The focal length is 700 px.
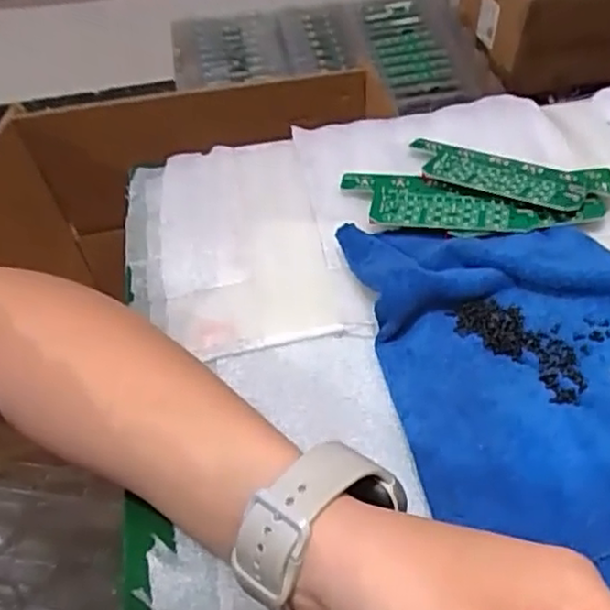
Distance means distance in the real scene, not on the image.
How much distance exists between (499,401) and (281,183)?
20.1 cm

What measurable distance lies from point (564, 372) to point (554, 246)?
7.7cm

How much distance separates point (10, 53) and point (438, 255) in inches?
57.12

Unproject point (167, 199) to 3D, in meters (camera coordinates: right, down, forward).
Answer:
(-0.086, -0.066, 0.451)

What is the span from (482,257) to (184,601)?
22.1 centimetres

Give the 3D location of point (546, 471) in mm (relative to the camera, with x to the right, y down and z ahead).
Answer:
(106, 73, 297)

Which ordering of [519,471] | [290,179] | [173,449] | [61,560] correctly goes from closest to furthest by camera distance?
[173,449] → [519,471] → [290,179] → [61,560]

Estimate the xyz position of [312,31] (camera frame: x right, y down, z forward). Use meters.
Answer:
(0.021, -0.629, 1.628)

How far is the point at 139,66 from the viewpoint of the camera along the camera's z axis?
162.2 cm

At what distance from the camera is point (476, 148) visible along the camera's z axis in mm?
447

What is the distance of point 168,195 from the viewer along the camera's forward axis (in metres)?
0.45

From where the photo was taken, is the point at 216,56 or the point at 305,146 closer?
the point at 305,146

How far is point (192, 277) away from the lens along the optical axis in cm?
40.1

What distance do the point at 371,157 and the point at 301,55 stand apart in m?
1.21

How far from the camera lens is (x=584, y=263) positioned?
1.156 ft

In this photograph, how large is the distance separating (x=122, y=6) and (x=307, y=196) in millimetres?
1327

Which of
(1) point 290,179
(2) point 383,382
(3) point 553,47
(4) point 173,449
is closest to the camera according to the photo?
(4) point 173,449

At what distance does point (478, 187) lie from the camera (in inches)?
15.90

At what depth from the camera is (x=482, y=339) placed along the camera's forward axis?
0.35 metres

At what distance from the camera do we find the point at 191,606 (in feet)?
0.94

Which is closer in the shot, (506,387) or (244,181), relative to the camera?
(506,387)

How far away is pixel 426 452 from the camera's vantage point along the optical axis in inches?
12.14

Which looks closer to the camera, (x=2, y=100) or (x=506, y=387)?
(x=506, y=387)
